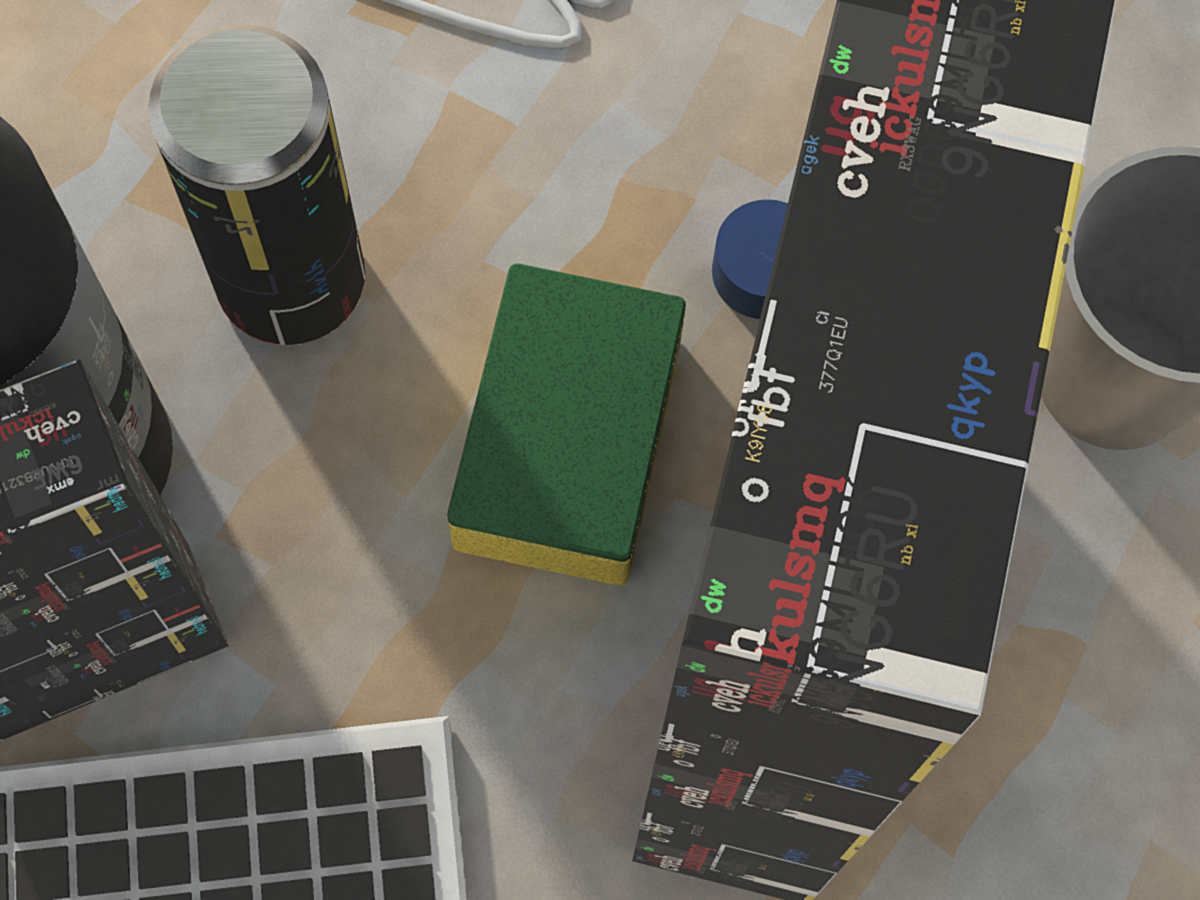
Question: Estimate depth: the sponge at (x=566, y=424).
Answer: Its depth is about 0.69 metres.

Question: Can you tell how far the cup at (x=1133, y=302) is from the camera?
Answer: It's about 0.73 metres away.

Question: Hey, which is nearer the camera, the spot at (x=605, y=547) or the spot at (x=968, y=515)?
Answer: The spot at (x=968, y=515) is in front.

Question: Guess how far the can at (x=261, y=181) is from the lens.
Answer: Roughly 0.61 metres.

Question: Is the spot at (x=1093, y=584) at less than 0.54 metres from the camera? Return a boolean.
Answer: False

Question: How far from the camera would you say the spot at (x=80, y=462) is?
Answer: Somewhere near 0.53 metres.

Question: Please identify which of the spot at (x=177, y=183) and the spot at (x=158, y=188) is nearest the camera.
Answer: Should be the spot at (x=177, y=183).

